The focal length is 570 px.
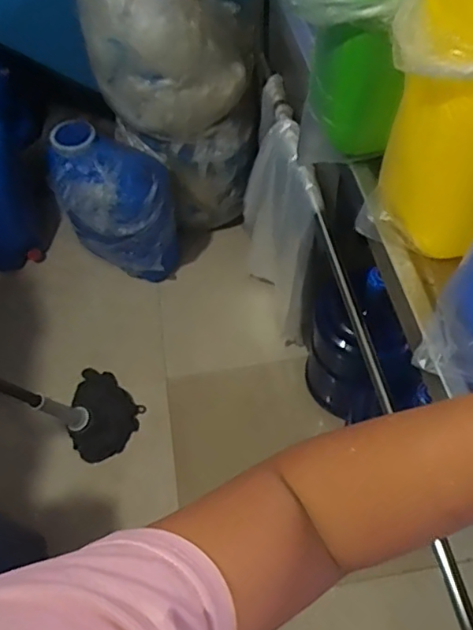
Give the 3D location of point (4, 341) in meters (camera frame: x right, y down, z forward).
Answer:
(-0.636, 0.073, 1.573)

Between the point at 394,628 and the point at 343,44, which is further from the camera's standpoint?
the point at 394,628

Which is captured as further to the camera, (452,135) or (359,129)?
(359,129)

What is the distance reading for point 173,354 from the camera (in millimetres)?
1529

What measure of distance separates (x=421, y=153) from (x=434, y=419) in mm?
396

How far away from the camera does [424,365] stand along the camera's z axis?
0.623 metres

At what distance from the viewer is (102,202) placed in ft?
4.449

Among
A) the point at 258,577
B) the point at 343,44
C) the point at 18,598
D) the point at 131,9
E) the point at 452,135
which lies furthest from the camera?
the point at 131,9

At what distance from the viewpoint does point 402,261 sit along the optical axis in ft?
2.322

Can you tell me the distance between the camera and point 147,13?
1233 mm

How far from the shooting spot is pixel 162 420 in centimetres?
149.7

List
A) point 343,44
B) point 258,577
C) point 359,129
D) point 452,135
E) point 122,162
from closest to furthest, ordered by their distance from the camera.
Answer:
point 258,577 < point 452,135 < point 343,44 < point 359,129 < point 122,162

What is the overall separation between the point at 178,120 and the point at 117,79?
0.570 feet

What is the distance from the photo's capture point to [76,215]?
4.834 ft

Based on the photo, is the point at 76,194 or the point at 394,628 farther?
the point at 76,194

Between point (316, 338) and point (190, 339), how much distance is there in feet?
1.225

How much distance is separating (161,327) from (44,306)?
320 millimetres

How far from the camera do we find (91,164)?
1424 mm

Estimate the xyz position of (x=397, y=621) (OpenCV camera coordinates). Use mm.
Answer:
(364, 694, 1264)

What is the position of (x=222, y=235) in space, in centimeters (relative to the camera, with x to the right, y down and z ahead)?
(-4.1, -23.9, 170.4)

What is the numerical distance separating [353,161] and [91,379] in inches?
39.54

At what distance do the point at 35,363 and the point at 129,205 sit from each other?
500mm

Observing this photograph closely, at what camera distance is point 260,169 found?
4.398 ft
